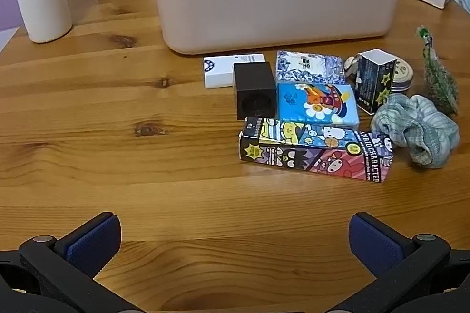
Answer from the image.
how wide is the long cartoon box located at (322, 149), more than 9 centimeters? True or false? False
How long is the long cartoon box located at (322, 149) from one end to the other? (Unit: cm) 11.1 centimeters
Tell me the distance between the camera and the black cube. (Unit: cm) 29.1 centimeters
